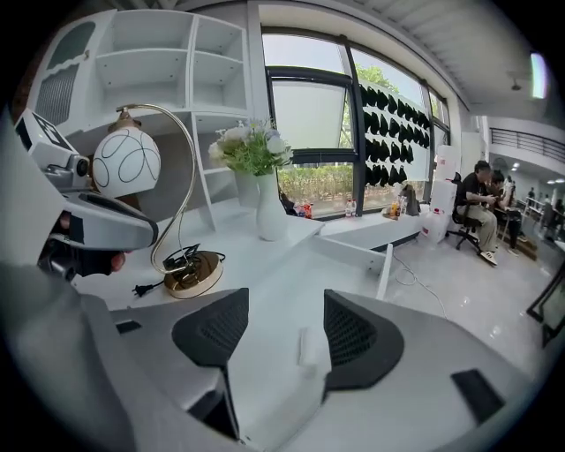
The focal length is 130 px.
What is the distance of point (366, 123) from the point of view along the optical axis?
44.00 inches

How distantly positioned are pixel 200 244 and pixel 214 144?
0.36 metres

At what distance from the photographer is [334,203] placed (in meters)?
1.52

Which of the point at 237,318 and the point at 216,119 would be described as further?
the point at 216,119

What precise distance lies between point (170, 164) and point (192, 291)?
0.95 meters

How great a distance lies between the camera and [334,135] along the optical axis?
1.23 m

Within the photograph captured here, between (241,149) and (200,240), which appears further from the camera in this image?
(200,240)

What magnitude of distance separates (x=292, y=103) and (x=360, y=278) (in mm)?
1497

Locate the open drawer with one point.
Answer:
(385,259)

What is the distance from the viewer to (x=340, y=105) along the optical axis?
42.60 inches

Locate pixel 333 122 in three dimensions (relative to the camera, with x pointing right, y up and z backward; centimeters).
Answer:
(52.1, 109.3, -116.1)

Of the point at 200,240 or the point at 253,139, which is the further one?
the point at 200,240

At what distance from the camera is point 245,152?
28.7 cm

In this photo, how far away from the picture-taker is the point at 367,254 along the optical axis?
40.1cm

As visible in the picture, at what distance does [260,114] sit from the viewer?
701mm

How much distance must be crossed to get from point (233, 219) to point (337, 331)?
0.66 m

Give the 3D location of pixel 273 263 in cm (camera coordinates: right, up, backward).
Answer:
(-2.7, -9.7, -33.5)

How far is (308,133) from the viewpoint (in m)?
1.18
